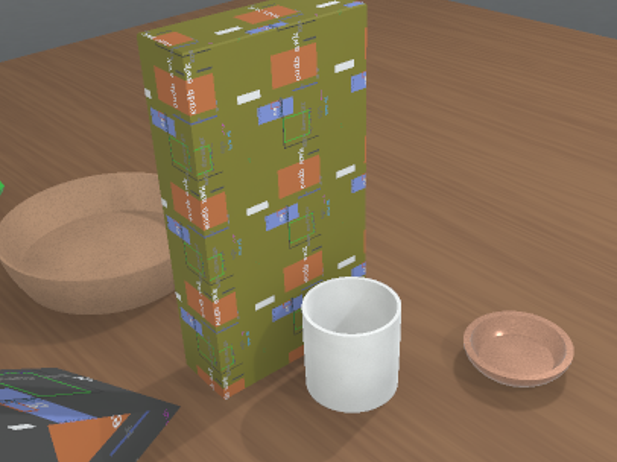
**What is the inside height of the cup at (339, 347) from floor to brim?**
5 cm

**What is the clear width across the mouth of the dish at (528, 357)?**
5 cm

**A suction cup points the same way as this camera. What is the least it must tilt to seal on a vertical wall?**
31°

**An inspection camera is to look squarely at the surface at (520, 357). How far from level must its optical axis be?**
90°

